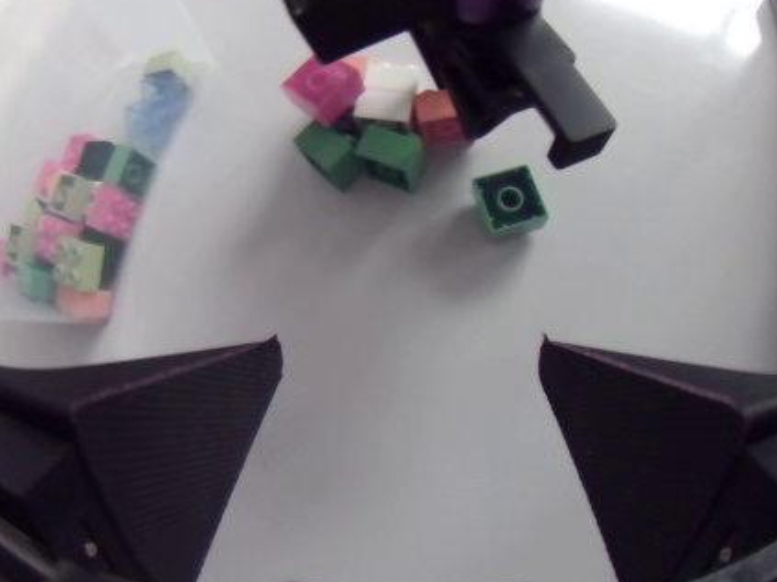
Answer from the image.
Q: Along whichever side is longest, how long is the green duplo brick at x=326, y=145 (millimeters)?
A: 41 millimeters
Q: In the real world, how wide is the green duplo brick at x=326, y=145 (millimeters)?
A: 25 millimeters
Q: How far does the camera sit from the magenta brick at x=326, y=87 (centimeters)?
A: 20.5 centimeters
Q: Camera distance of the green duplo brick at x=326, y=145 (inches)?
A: 8.6 inches
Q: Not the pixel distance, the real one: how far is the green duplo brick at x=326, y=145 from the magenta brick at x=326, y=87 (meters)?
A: 0.032 meters
